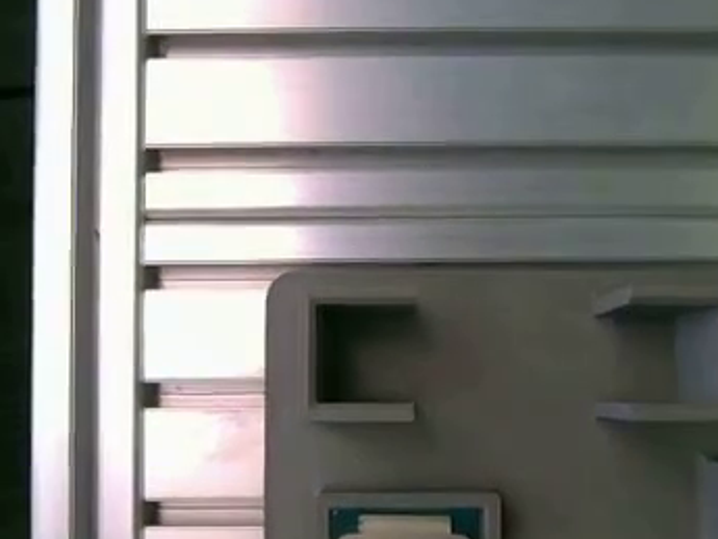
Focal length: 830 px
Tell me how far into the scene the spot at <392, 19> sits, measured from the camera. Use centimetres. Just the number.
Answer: 29.0
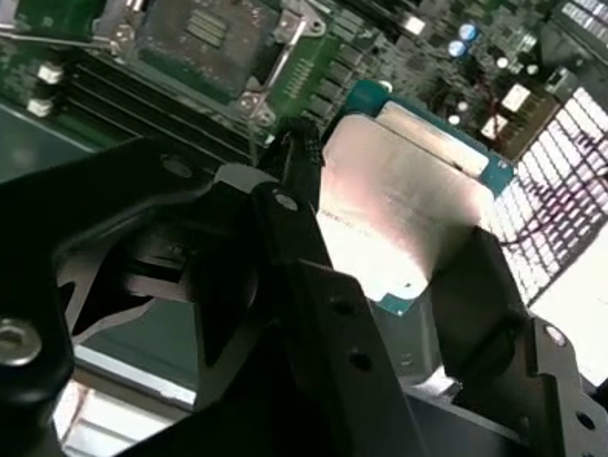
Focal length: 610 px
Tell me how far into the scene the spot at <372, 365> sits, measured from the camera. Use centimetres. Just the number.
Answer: 8.1
